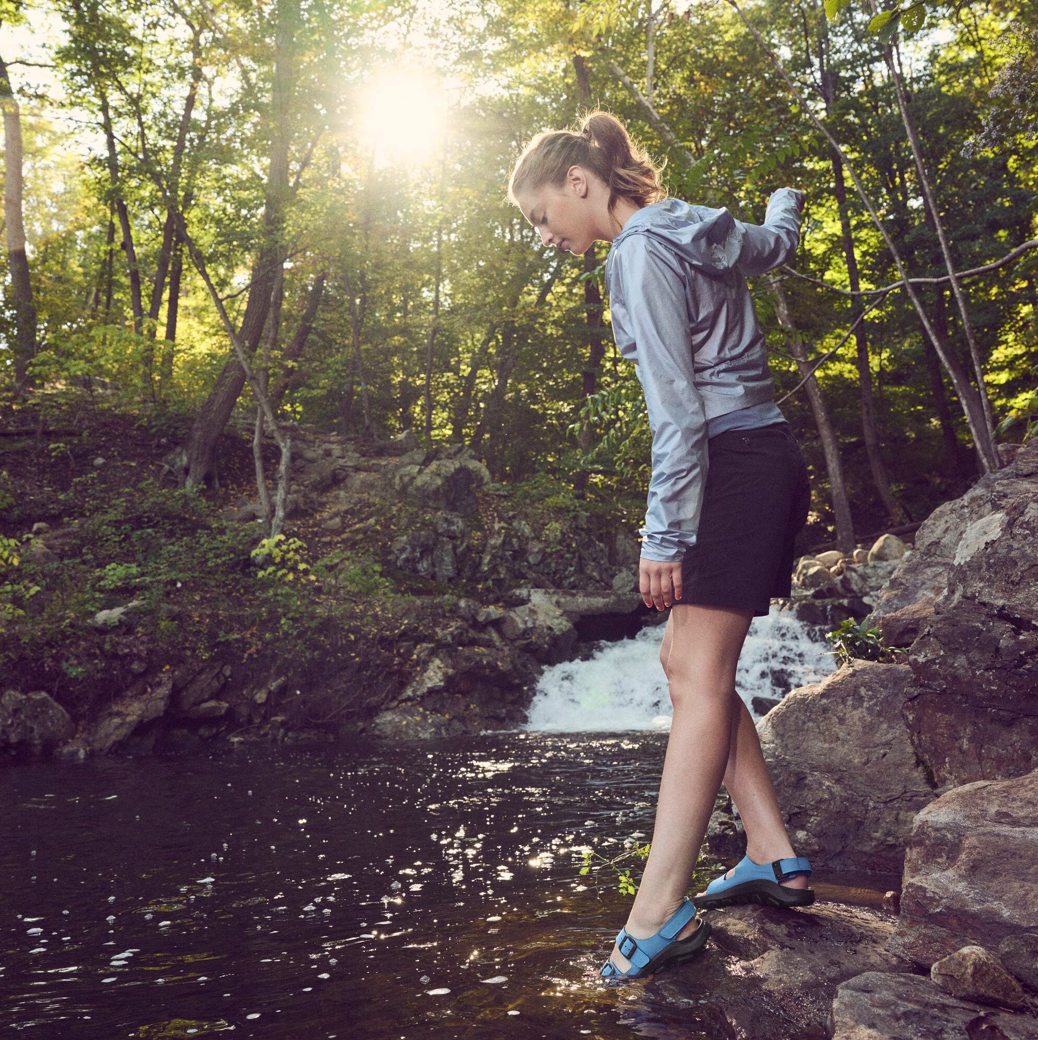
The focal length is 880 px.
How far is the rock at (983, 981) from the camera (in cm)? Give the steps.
Edge pixels: (930, 972), (1024, 993)
Physical span ~ 21.4 cm
Span in the image = sqrt((1024 - 930)**2 + (993 - 972)**2) = 96 px
Depth = focal length * physical span / span in the image = 880 * 21.4 / 96 = 196.2 cm
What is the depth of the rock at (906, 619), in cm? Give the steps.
Edge pixels: (878, 627), (934, 604)
Physical span ~ 31.7 cm
Span in the image = sqrt((934 - 878)**2 + (627 - 604)**2) = 61 px
Depth = focal length * physical span / span in the image = 880 * 31.7 / 61 = 457.3 cm
